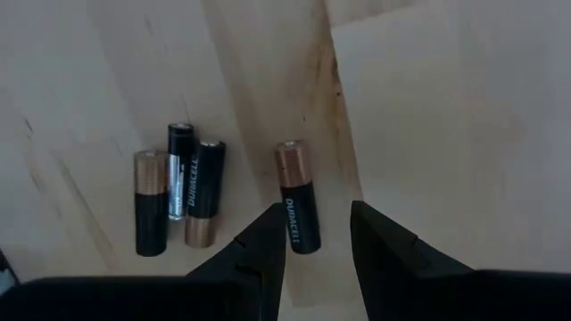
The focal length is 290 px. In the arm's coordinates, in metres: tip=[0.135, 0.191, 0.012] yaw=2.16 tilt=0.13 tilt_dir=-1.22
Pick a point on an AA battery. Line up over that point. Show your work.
AA battery: pixel (207, 163)
Spot straight below the gripper: (317, 197)
Gap right in the image: about -0.045 m
Gap up in the image: about 0.013 m
Image right, in the arm's axes = (cos(yaw), sin(yaw)) = (cos(2.16), sin(2.16)) = (-0.556, 0.831)
Image up, in the arm's axes = (-sin(yaw), cos(yaw)) = (-0.831, -0.556)
Move = gap right * image right + gap up * image up = -0.045 * (-0.556, 0.831) + 0.013 * (-0.831, -0.556) = (0.014, -0.045) m
Target = tip + move = (0.135, 0.191) + (0.014, -0.045) = (0.149, 0.146) m
Distance to move = sqrt(0.014^2 + (-0.045)^2) = 0.047 m
Lined up before the move (within 0.02 m)? 0.047 >= 0.02, so no
